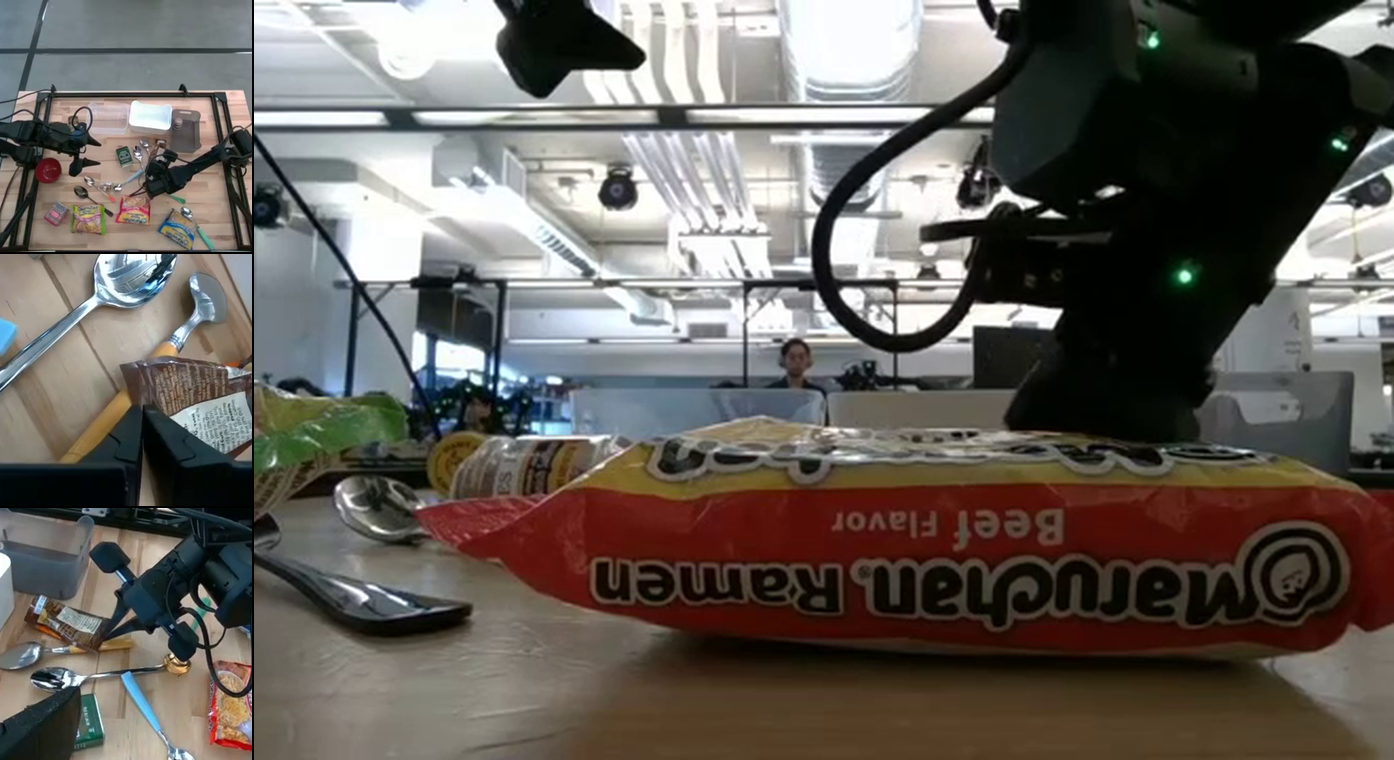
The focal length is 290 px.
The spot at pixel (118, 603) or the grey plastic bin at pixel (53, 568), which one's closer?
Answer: The spot at pixel (118, 603).
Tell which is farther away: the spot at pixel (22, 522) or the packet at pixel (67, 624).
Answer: The spot at pixel (22, 522).
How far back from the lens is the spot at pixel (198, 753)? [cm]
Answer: 34.7 centimeters.
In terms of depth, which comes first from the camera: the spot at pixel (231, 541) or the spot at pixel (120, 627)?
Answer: The spot at pixel (231, 541).
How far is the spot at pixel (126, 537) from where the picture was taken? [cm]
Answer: 62.9 centimeters.
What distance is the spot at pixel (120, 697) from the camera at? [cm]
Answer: 38.7 centimeters.
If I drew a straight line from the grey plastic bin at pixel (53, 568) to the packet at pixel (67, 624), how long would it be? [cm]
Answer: 9.0 centimeters.
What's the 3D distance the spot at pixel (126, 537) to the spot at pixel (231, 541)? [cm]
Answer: 36.7 centimeters.
